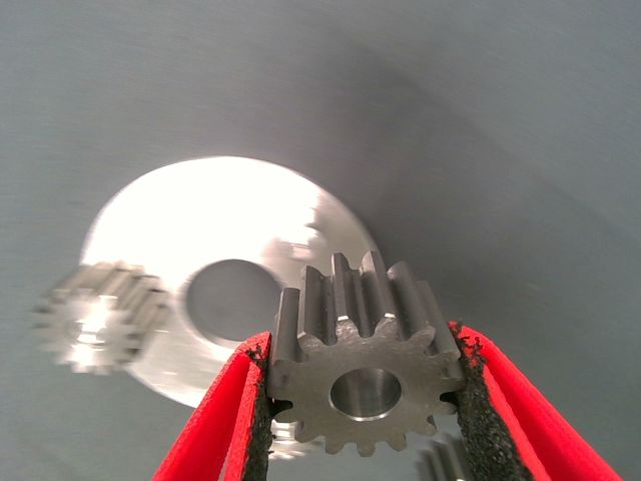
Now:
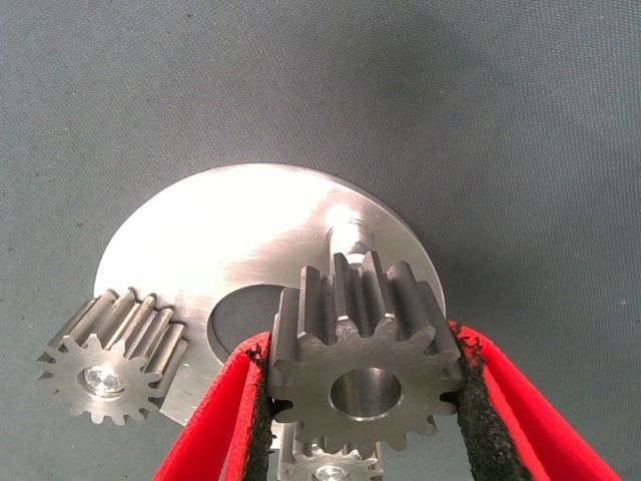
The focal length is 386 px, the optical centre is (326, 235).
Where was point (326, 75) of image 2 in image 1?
[289, 87]
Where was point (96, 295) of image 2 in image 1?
[86, 263]
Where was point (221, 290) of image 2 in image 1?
[198, 263]
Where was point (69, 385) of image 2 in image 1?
[62, 339]
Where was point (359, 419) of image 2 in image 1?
moved
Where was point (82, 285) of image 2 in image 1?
[74, 254]
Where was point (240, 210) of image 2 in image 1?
[215, 196]
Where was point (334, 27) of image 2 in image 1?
[296, 49]
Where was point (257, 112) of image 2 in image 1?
[232, 115]
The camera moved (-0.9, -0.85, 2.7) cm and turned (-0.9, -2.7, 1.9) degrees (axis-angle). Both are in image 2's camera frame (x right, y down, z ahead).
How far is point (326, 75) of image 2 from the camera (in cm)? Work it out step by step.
Same point in image 1: (289, 87)
Lens distortion: small
Without the rotation = (289, 87) rotated by (0.9, 2.7, -1.9) degrees = (302, 82)
Shift in x = 302 - 326 = -24 px
Pixels from centre = 302 - 326 = -24 px
Depth = (focal length * move right - pixels from centre * move ahead) / shift = (386 * (-0.9) - (-24) * 2.7) / (-24) = (-347.4 - (-64.8)) / (-24) = -282.6 / (-24) = 11.8 cm
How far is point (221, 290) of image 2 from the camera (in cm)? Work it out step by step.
Same point in image 1: (198, 263)
Lens distortion: small
Without the rotation = (198, 263) rotated by (0.9, 2.7, -1.9) degrees = (219, 260)
Shift in y = 260 - 290 = -30 px
Pixels from centre = 260 - 235 = 25 px
Depth = (focal length * move down - pixels from centre * move ahead) / shift = (386 * (-0.85) - 25 * 2.7) / (-30) = (-328.1 - 67.5) / (-30) = -395.6 / (-30) = 13.2 cm
